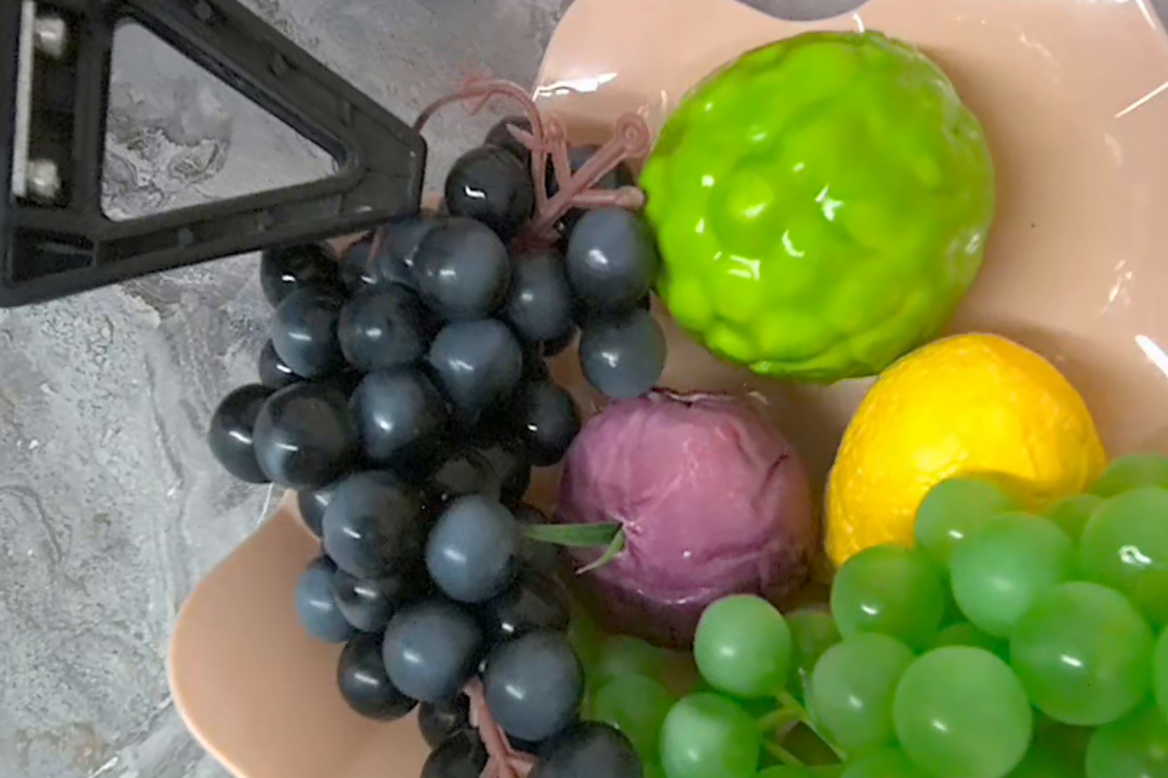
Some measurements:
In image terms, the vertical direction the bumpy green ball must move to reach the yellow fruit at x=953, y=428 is down.
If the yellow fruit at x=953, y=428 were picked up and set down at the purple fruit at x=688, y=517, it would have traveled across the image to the left.
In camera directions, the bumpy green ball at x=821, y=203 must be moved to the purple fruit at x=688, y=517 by 2.4 cm to the left, 5.5 cm down and 1.2 cm forward.
